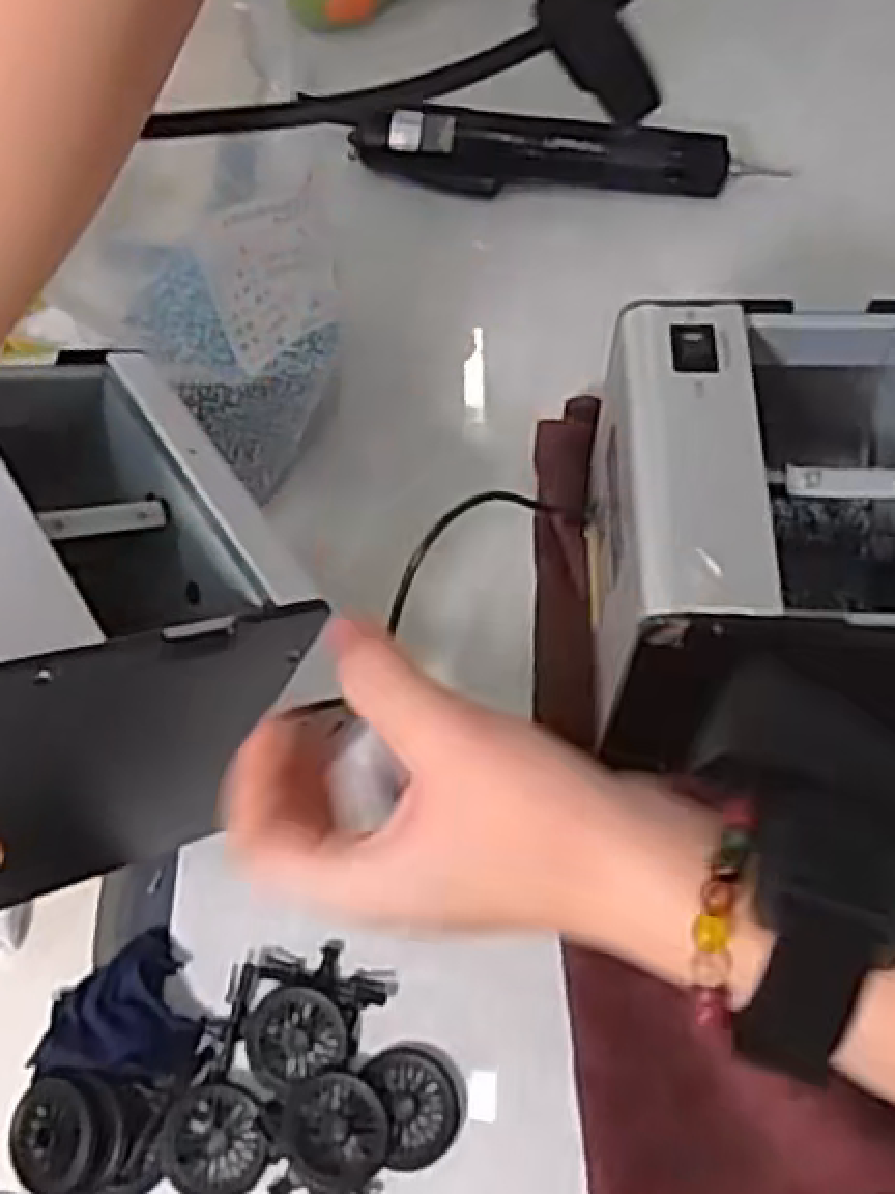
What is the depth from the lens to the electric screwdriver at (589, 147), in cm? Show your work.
Edge pixels: (349, 130), (776, 172)
True size parallel to the image plane: about 23.4 cm
Apparent size = sqrt((776 - 349)^2 + (172 - 130)^2) = 429 px
Focal length: about 1180 px
Distance = focal length * true size / apparent size = 1180 * 23.4 / 429 = 64.4 cm
